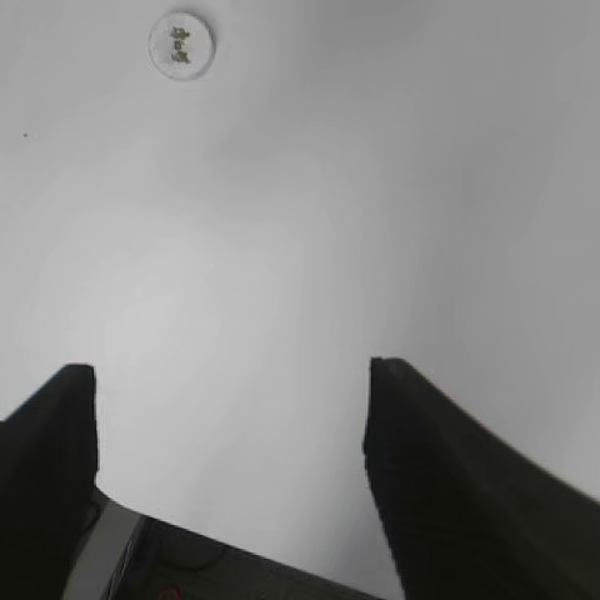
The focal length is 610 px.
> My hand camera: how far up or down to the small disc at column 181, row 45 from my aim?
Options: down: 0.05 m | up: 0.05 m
up: 0.05 m
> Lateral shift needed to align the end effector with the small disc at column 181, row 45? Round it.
Left: 0.02 m
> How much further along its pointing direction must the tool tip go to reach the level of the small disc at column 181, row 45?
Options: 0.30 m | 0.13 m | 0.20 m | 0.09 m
0.20 m
